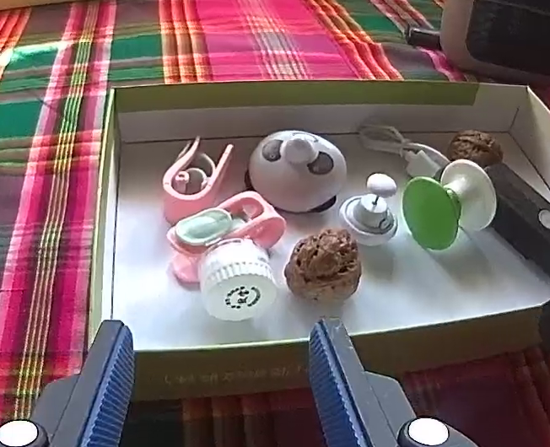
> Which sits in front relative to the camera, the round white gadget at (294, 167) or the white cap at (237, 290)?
the white cap
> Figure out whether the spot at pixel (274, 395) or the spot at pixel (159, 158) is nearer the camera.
the spot at pixel (274, 395)
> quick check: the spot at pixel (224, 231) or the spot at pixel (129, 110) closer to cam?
the spot at pixel (224, 231)
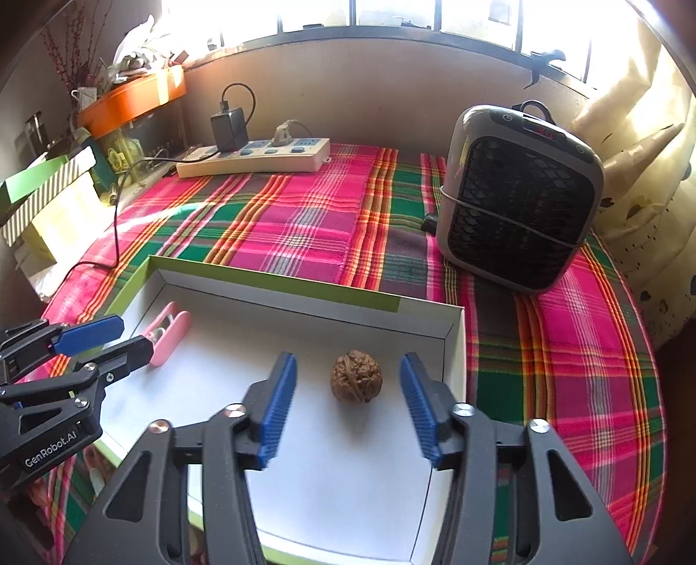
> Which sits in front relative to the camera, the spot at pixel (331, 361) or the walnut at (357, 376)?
the walnut at (357, 376)
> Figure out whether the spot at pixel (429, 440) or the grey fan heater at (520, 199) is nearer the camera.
the spot at pixel (429, 440)
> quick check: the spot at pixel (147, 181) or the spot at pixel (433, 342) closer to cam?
the spot at pixel (433, 342)
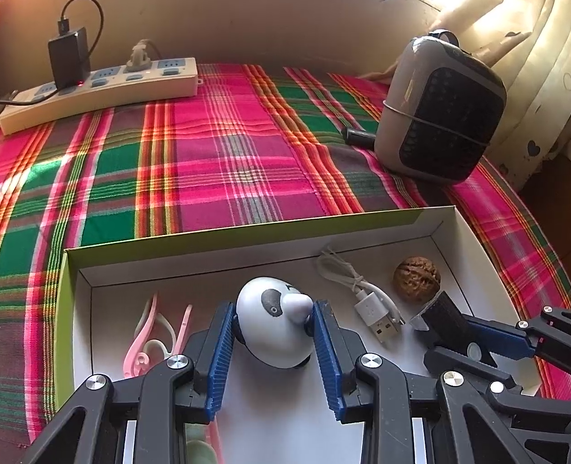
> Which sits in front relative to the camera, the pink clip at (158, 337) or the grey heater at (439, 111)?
the pink clip
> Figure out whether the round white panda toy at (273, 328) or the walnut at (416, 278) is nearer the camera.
the round white panda toy
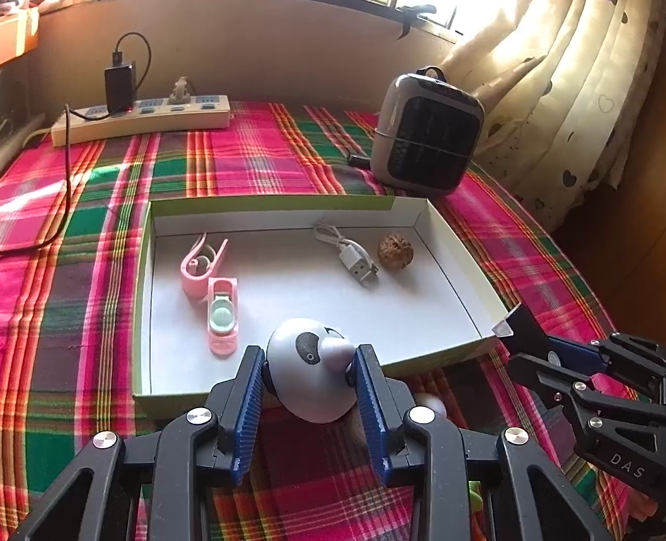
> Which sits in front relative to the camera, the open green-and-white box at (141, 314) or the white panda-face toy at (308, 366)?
the white panda-face toy
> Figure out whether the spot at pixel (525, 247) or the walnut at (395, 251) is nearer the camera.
the walnut at (395, 251)
